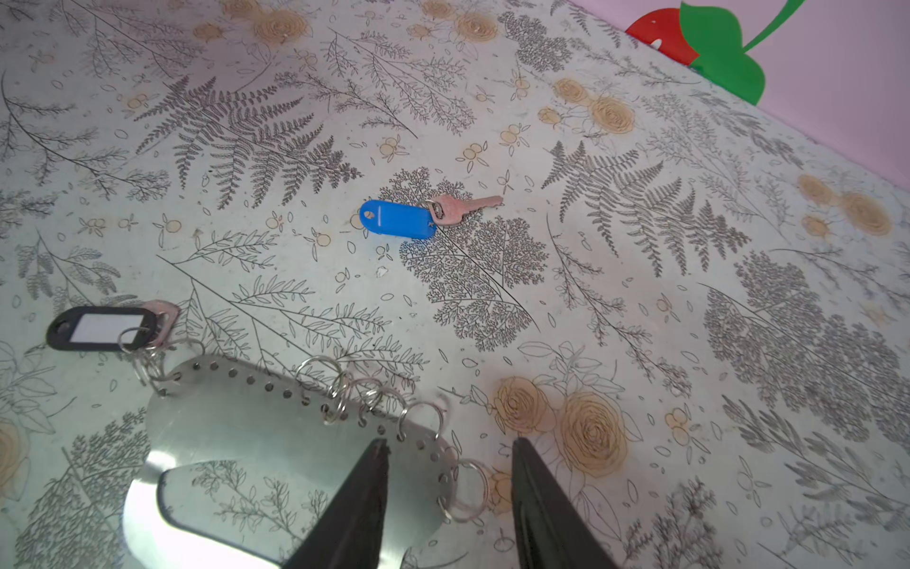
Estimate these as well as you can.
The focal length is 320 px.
How should the jaws travel relative to themselves to get to the blue tag? Report lengths in cm. Answer in JSON. Positive means left and up and forward.
Answer: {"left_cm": 3.6, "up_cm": 2.9, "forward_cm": 12.9}
